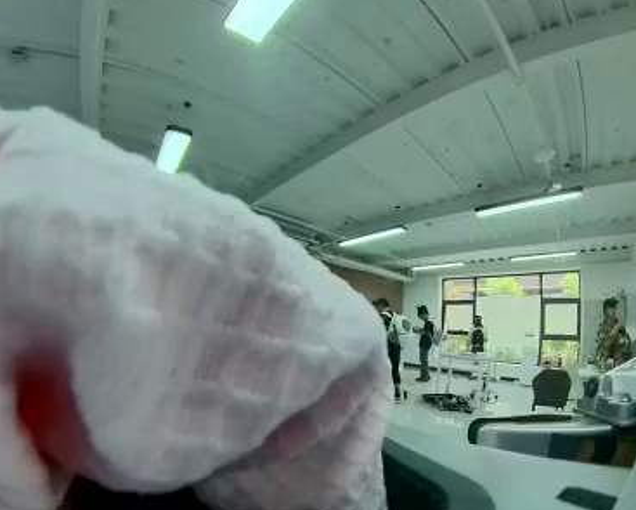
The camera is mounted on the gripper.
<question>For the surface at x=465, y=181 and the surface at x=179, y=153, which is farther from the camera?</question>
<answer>That's the surface at x=465, y=181.</answer>
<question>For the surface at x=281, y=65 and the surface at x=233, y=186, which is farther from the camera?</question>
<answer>That's the surface at x=233, y=186.</answer>
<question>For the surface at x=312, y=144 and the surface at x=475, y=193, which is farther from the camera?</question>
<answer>That's the surface at x=475, y=193.</answer>
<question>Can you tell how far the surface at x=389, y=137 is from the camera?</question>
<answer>Somewhere near 255 cm.</answer>
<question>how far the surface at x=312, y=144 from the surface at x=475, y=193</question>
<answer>That's roughly 232 cm.</answer>
